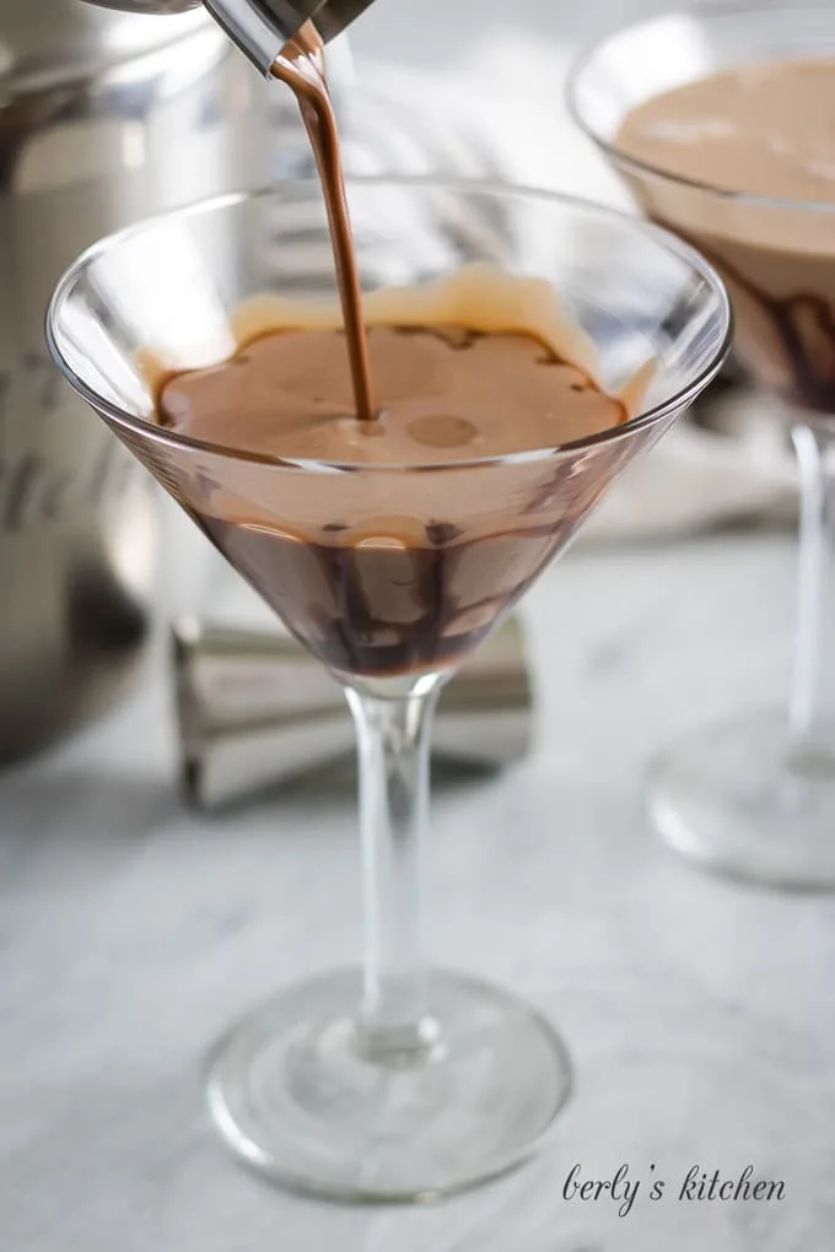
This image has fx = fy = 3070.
What's the span of the glass stem @ (393, 863) along its longest direction, in cm? Roughly is fine.
Answer:
6
Tell me the distance from the viewpoint to the glass stem @ (393, 863). [cm] Roughly is fine.
Answer:
54
The martini glass @ (386, 622) is how far from the camera, in cm? Roughly is fine.
Answer:
49
Determine whether the martini glass @ (386, 622) or the glass rim @ (391, 181) is larger by longest dimension.
Answer:
martini glass
Do you know how wide the glass stem @ (393, 863) is, in cm? Roughly is fine.
Answer:
1
